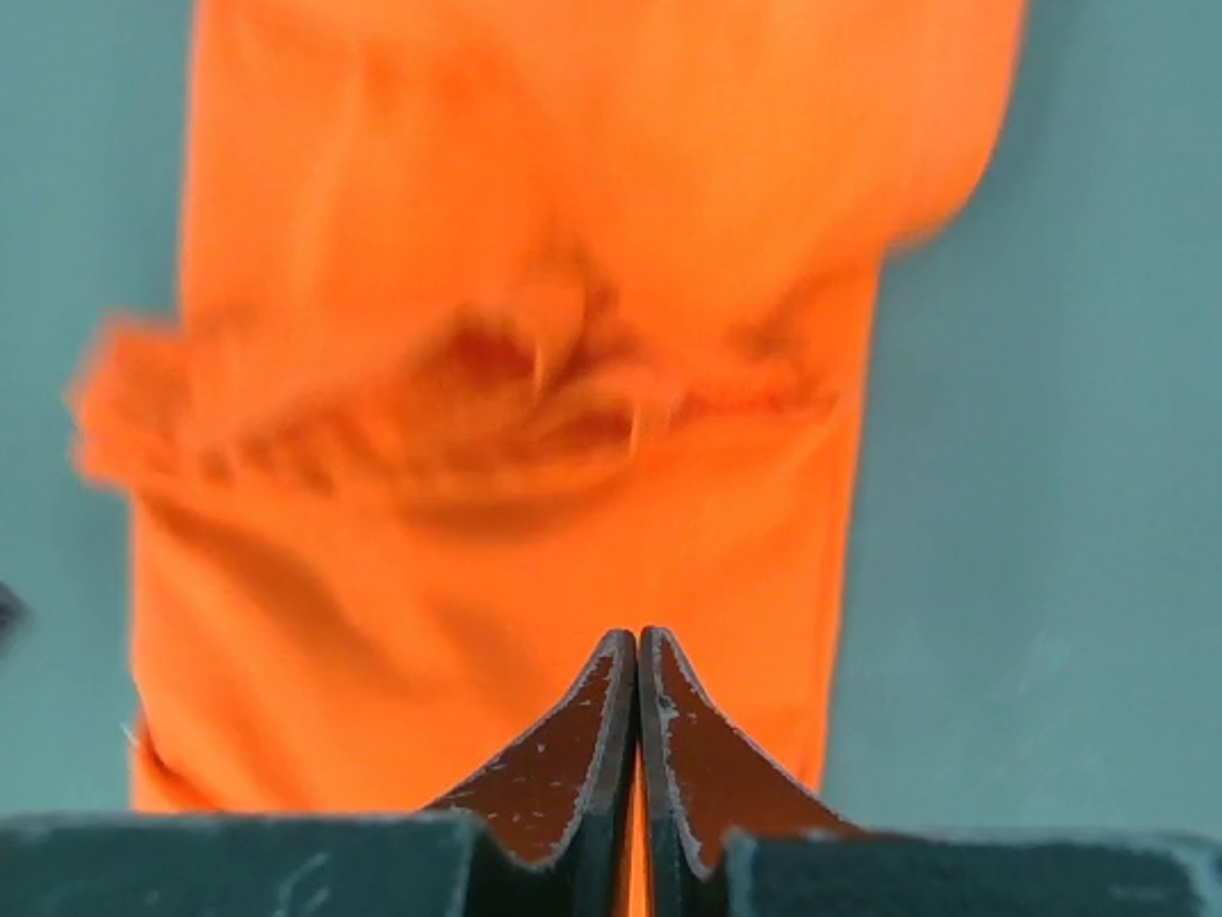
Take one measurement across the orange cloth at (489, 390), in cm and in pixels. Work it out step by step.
Actual size ≈ 19.9 cm
Edges: (80, 390), (862, 390)
Size in pixels = 862 − 80 = 782 px
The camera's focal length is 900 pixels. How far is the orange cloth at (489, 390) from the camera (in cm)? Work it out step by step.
Distance from the camera = focal length × actual size / size in pixels = 900 × 19.9 / 782 = 22.9 cm
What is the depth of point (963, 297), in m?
0.229
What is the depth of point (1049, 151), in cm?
22.6
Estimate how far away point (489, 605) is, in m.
0.226
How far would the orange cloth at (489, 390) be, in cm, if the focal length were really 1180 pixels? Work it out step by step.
Distance from the camera = focal length × actual size / size in pixels = 1180 × 19.9 / 782 = 30.0 cm
